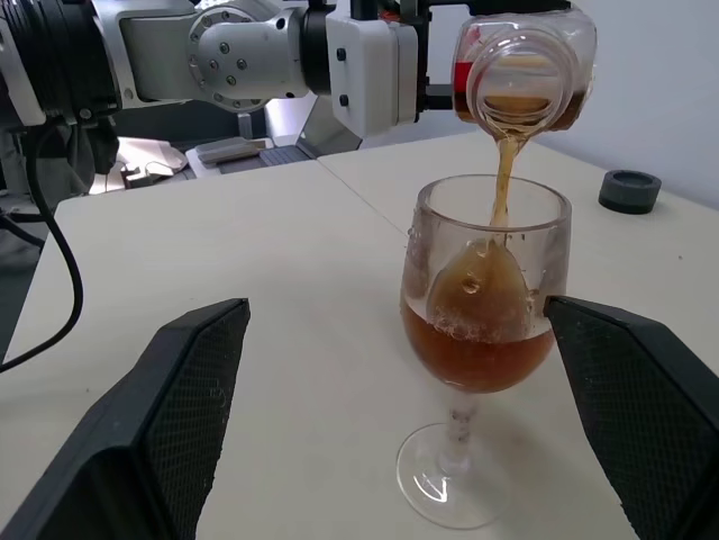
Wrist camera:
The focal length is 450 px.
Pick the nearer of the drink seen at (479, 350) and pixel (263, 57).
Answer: The drink seen at (479, 350).
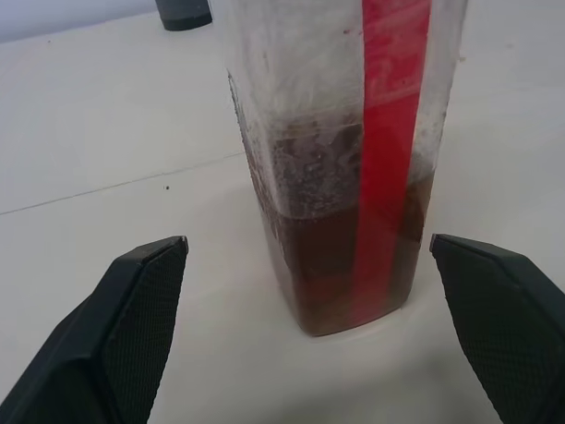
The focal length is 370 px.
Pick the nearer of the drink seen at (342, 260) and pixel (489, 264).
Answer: Pixel (489, 264).
